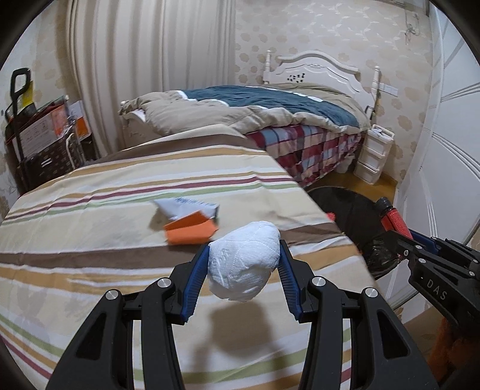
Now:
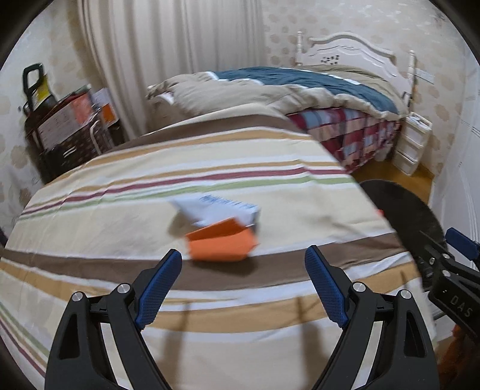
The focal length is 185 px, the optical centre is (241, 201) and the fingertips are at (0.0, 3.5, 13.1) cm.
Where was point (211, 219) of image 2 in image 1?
[183, 214]
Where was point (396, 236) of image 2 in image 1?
[335, 225]
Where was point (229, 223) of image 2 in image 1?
[196, 215]
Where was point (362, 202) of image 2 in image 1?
[304, 201]
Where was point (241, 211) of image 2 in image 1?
[206, 207]
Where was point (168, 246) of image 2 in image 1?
[149, 236]
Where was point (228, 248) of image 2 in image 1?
[196, 234]
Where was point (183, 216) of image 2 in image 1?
[161, 214]
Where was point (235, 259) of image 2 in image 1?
[201, 241]
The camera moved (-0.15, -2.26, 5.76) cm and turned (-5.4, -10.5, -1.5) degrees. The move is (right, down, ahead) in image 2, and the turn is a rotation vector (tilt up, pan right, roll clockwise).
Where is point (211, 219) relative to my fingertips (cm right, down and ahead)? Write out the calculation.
In image 1: (183, 214)
Lens distortion: small
Corrected for the turn = (183, 214) rotated by (5.4, 10.5, 1.5) degrees = (219, 195)
Disparity in y = 195 - 219 = -24 px
Pixels from centre = 195 - 201 = -6 px
Depth = (focal length * move down - pixels from centre * move ahead) / disparity = (185 * (-2.26) - (-6) * 5.76) / (-24) = (-418.1 - (-34.56)) / (-24) = -383.54 / (-24) = 16.0 cm
Right of the camera = (x - centre x) * depth / focal length = (211 - 241) * 16.0 / 185 = -2.6 cm
Down from the camera = (y - centre y) * depth / focal length = (219 - 201) * 16.0 / 185 = 1.6 cm
From the fingertips = (right, down, depth) - fingertips = (-2.6, 1.6, 16.0) - (0.0, 3.5, 13.1) = (-2.6, -1.9, 2.9) cm
Between the fingers? no
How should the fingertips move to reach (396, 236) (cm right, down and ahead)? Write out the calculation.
In image 1: (335, 225)
Lens distortion: too large to triangulate
Depth by eye ≈ 14.4 cm
Right of the camera ≈ 16.9 cm
Down from the camera ≈ 3.8 cm
From the fingertips = (right, down, depth) - fingertips = (16.9, 3.8, 14.4) - (0.0, 3.5, 13.1) = (16.9, 0.3, 1.3) cm
Between the fingers? no
